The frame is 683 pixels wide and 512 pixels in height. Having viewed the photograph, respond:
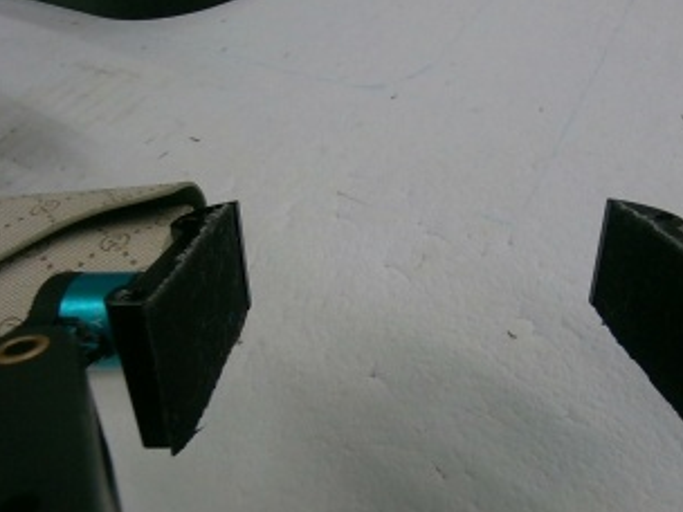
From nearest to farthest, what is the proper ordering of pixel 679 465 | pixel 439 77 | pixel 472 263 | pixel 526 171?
pixel 679 465 < pixel 472 263 < pixel 526 171 < pixel 439 77

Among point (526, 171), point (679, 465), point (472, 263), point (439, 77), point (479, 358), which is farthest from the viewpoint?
point (439, 77)

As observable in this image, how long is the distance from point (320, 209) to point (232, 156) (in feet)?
0.17

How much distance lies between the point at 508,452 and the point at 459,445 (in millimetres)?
12

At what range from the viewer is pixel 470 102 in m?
0.21

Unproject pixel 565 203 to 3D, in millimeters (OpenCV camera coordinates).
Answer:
(79, -19, 167)

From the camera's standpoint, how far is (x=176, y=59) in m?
0.27

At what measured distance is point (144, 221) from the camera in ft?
0.52

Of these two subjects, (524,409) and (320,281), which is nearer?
(524,409)

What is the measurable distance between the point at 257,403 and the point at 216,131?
13.1 cm

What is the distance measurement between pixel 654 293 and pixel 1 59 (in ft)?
1.15

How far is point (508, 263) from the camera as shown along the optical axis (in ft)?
0.50

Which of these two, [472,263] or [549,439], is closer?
[549,439]

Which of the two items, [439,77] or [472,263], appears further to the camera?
[439,77]

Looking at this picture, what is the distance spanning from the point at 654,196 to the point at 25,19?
38.1cm

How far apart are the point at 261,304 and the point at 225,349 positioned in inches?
2.43

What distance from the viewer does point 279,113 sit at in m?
0.22

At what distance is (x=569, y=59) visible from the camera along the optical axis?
0.732 ft

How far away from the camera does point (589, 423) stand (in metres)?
0.12

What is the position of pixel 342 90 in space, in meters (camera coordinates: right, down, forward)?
(0.001, -0.077, 0.229)

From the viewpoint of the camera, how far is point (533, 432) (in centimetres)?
12.0

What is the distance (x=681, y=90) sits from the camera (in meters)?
0.20

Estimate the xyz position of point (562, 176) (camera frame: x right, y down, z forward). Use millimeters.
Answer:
(82, -30, 175)
